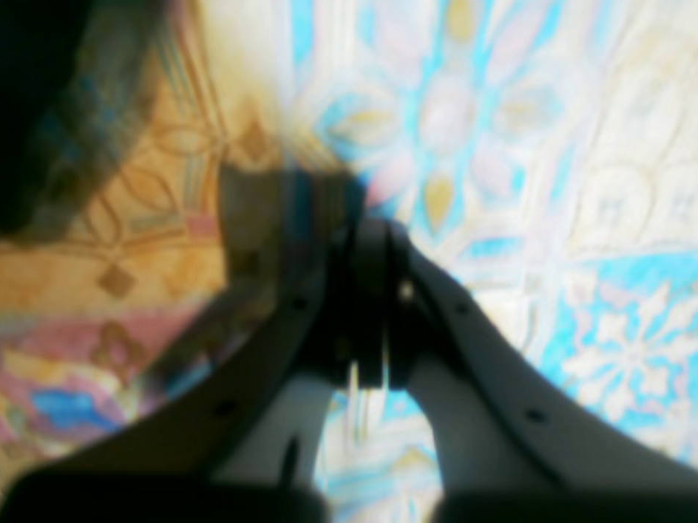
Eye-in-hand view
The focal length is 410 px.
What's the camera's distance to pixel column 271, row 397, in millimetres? 62 mm.
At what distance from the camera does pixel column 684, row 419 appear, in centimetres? 16.9 cm.
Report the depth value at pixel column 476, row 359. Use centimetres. 6.7 cm.
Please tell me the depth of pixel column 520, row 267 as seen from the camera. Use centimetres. 12.3 cm.
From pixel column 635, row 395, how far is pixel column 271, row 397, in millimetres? 163 mm.
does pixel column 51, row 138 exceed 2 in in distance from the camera Yes.
